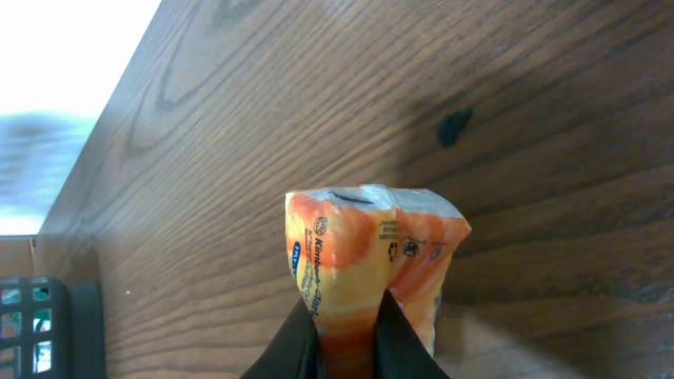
| the surface at (x=651, y=348) distance from lens | 8.9 centimeters |
| the surface at (x=295, y=25) distance from lens | 19.1 centimeters |
| the surface at (x=388, y=258) distance from lens | 7.6 centimeters |
